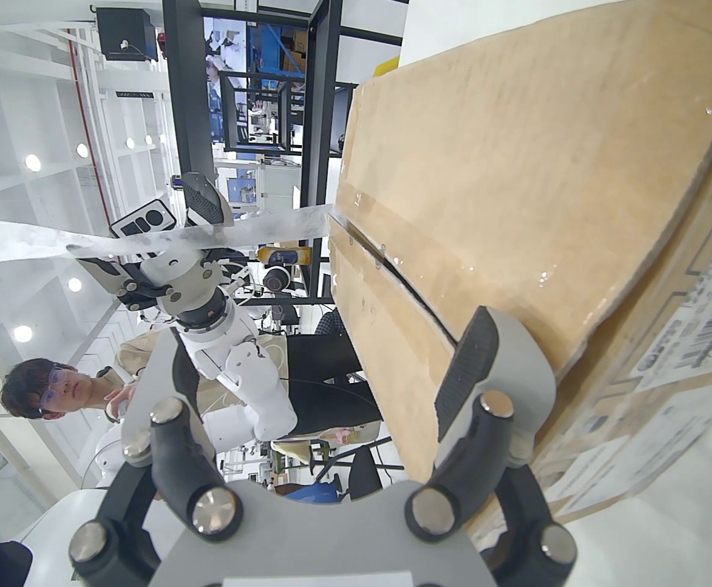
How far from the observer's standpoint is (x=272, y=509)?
5.5cm

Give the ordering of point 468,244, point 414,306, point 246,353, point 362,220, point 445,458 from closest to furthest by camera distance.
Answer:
1. point 445,458
2. point 468,244
3. point 414,306
4. point 362,220
5. point 246,353

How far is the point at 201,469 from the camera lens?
0.062 m

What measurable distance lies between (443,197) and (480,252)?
3.8cm

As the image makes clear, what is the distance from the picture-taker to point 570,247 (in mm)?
83

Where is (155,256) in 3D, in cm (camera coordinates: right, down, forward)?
(-19.1, -3.3, 26.3)

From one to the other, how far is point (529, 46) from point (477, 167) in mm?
42

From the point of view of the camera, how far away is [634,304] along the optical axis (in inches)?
3.01

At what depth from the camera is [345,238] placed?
0.278m

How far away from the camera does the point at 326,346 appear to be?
0.973 m

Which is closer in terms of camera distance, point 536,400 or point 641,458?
point 536,400

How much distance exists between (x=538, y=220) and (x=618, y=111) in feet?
0.110

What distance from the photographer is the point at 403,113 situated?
17.8 centimetres

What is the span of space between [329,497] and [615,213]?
172.4cm

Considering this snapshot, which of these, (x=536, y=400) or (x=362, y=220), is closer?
(x=536, y=400)

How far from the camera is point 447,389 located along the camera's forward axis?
0.301 ft

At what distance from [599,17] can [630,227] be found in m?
0.059

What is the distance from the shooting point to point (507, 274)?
105 millimetres

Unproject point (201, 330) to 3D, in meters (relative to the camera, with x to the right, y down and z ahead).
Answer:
(-0.183, 0.046, 0.332)

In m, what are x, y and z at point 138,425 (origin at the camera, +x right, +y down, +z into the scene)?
(-0.058, 0.035, 0.072)

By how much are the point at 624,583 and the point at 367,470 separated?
110.1 cm

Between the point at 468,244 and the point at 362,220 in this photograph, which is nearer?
the point at 468,244

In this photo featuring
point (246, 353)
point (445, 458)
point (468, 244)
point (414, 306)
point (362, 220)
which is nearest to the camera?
point (445, 458)
